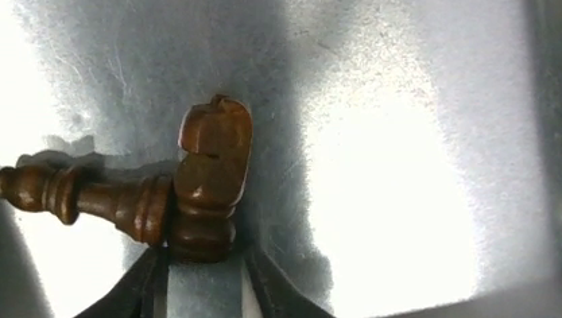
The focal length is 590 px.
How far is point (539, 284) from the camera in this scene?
16.2cm

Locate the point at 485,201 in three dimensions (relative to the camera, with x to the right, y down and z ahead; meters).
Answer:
(0.051, 0.011, 0.154)

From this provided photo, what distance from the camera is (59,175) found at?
13.6 centimetres

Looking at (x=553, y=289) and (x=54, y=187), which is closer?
(x=54, y=187)

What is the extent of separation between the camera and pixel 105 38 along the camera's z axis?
0.14m

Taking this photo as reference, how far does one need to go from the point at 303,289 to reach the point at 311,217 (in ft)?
0.07

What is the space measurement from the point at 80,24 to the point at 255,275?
0.07 m

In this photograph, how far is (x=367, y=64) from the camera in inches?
5.65

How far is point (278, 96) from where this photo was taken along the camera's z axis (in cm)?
14.4

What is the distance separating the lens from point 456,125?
14.9 centimetres

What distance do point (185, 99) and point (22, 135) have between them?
4.2cm

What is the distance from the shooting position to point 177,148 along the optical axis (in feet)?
0.48

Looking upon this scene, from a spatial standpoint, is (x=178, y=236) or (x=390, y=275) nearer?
(x=178, y=236)

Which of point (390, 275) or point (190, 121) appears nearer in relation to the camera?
point (190, 121)

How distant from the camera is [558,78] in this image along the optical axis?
0.15 meters

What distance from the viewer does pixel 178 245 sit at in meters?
0.14

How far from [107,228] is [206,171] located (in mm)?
35

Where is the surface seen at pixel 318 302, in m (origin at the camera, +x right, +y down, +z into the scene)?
(0.010, 0.039, 0.159)

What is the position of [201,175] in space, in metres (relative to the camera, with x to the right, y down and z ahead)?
(-0.019, 0.004, 0.134)

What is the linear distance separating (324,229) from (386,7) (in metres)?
0.06

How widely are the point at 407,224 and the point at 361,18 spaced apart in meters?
0.05
